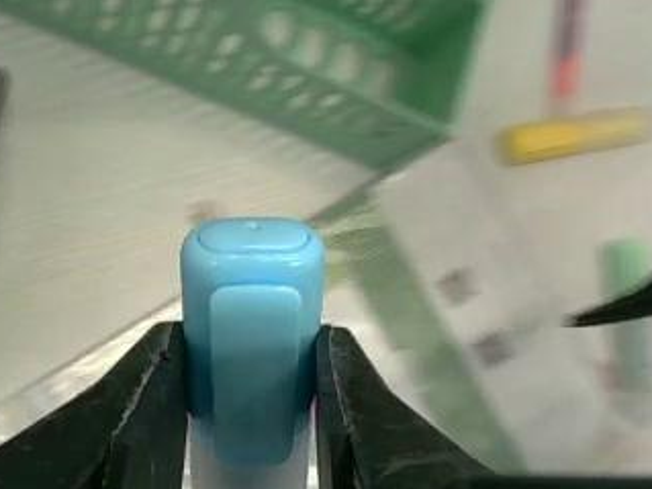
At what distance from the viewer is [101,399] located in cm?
10.1

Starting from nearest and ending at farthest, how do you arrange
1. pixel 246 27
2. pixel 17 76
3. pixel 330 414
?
pixel 330 414
pixel 246 27
pixel 17 76

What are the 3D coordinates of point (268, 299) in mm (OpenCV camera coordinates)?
(-10, 9, 132)

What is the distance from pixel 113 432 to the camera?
0.090 metres

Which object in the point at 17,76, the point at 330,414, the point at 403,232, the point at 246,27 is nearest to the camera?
the point at 330,414

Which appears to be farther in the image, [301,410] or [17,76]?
[17,76]

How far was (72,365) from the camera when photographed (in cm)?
41.3

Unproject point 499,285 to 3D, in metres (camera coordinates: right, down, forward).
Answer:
(0.102, 0.024, 0.481)

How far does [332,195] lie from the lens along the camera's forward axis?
0.462m

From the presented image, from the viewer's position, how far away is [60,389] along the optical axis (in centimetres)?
41.0

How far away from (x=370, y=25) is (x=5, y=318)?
0.868ft

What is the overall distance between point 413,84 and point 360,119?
1.90 inches

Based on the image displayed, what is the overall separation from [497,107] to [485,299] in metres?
0.118

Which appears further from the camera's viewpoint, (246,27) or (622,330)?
(622,330)

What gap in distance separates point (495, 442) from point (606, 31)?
27.0cm

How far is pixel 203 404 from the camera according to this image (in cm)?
14.3

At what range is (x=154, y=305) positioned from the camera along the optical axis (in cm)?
42.8

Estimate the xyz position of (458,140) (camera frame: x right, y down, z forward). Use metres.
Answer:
(0.079, -0.062, 0.487)

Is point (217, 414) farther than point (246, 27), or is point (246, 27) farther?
point (246, 27)

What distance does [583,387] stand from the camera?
48.8cm

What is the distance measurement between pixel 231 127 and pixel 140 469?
0.374 metres

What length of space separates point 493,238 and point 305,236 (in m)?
0.363

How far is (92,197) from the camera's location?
1.399ft
